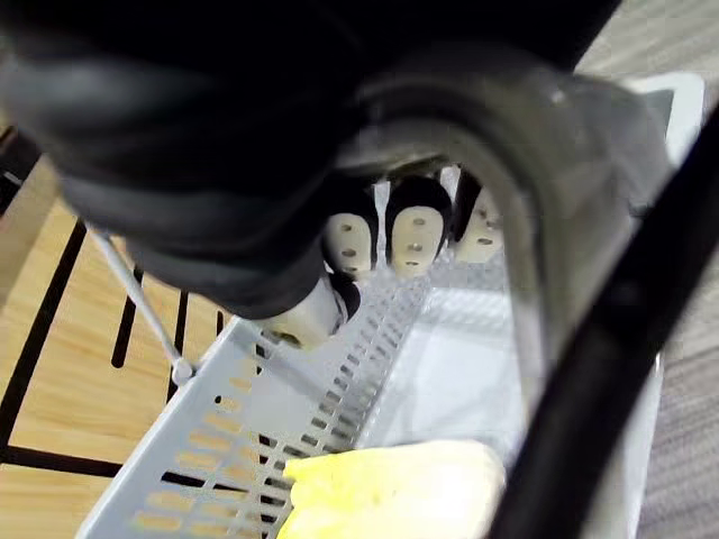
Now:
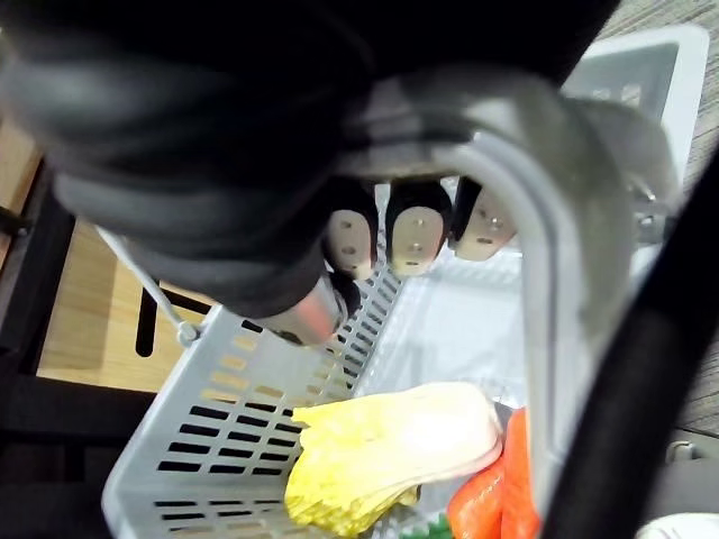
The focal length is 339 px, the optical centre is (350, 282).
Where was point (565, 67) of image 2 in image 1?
on the gripper
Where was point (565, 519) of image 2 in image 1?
on the gripper
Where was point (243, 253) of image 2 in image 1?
on the gripper
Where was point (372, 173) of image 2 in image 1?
on the gripper
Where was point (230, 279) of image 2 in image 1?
on the gripper
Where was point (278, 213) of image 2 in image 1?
on the gripper
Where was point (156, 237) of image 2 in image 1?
on the gripper
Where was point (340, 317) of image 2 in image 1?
on the gripper
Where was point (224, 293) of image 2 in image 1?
on the gripper
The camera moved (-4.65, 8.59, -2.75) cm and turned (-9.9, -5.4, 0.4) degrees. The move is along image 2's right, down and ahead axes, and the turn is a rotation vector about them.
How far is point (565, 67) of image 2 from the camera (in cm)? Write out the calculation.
Match in image 1: it moves with the camera, so can't triangulate
Depth ≈ 5.6 cm
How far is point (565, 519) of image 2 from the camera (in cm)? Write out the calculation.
Match in image 1: it moves with the camera, so can't triangulate
Depth ≈ 6.6 cm
